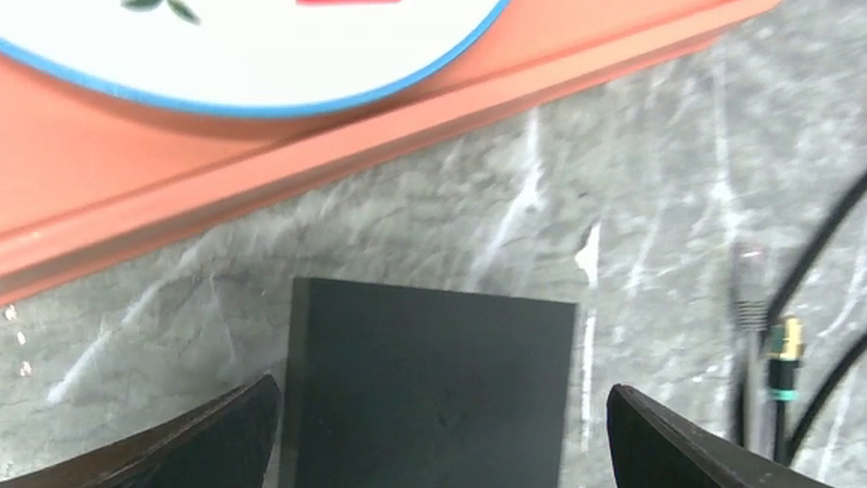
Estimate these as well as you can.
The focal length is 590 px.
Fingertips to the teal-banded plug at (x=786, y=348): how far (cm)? approx. 22.8 cm
